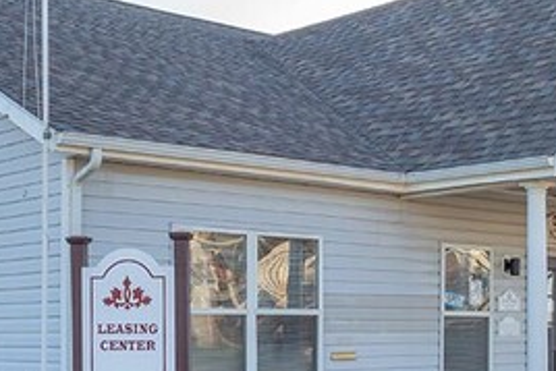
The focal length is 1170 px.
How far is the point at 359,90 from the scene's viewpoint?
16.1 metres

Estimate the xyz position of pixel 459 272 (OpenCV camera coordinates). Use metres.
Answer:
(2.20, 1.06, 14.24)

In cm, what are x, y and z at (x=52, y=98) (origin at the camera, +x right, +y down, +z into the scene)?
(-219, -85, 1145)

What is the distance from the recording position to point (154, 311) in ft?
28.7

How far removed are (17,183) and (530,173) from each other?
5130 mm

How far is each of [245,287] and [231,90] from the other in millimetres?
3454

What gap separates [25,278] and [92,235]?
0.97 meters

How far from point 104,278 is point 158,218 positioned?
271cm

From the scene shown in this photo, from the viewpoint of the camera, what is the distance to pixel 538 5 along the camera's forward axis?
15485 millimetres

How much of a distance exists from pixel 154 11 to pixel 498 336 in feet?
23.9

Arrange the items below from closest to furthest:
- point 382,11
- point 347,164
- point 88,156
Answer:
point 88,156 → point 347,164 → point 382,11

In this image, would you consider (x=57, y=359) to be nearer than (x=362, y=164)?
Yes

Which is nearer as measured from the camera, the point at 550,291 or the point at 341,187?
the point at 341,187

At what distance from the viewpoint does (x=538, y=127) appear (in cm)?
1237

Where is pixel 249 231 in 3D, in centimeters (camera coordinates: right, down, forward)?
(-29, 47, 1211)

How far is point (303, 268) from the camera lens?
1265 centimetres

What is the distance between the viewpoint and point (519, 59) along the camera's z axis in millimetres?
14246

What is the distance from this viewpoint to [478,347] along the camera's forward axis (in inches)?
568

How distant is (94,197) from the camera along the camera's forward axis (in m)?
10.9

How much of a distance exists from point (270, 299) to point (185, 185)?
5.29 ft

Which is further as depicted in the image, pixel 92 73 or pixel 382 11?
pixel 382 11

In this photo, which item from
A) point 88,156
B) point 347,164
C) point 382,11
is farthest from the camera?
point 382,11

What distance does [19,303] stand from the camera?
1144cm
